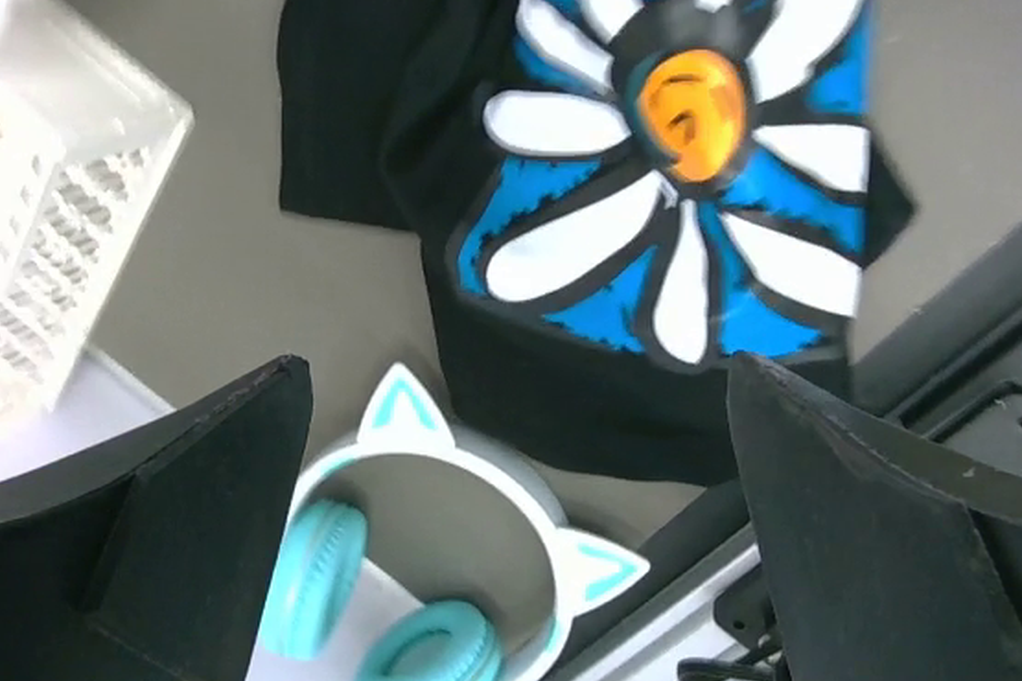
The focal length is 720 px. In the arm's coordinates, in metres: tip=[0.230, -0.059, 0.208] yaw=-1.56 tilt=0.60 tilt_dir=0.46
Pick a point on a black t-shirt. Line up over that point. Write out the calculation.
Black t-shirt: at (597, 126)
Where the gripper would land: (613, 227)
Gap right in the picture ≈ -0.009 m
Gap up in the picture ≈ 0.034 m
Picture right, in the arm's axes = (cos(yaw), sin(yaw)) = (cos(-1.56), sin(-1.56)) = (0.011, -1.000)
Picture up, in the arm's axes = (-sin(yaw), cos(yaw)) = (1.000, 0.011)
Move = gap right · picture right + gap up · picture up = -0.009 · (0.011, -1.000) + 0.034 · (1.000, 0.011) = (0.034, 0.009) m
Target = tip + move = (0.230, -0.059) + (0.034, 0.009) = (0.264, -0.050) m
Length of the move = √(0.034² + 0.009²) = 0.035 m
Lined up before the move (within 0.02 m)? 0.035 ≥ 0.02, so no
